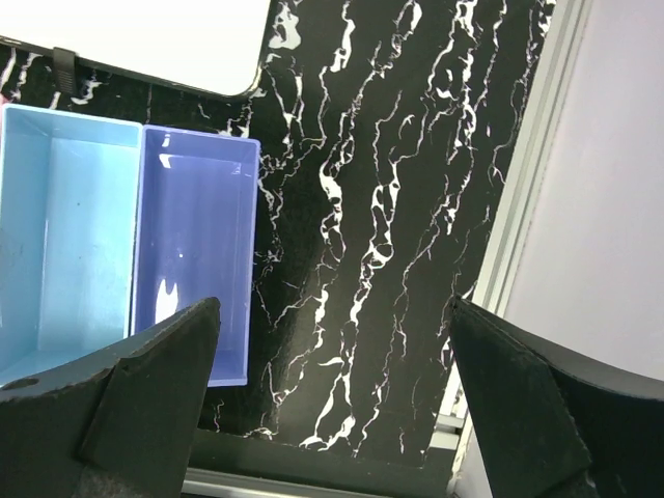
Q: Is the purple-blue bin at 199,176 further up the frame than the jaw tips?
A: yes
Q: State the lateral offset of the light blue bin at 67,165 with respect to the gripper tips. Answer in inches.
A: left: 7.8 inches
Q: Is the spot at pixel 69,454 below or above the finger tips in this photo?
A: below
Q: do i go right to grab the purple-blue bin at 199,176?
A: no
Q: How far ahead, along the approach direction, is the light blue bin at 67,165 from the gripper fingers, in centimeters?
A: 16.5 centimeters
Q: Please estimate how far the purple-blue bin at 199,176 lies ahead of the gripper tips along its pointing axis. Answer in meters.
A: 0.180 meters
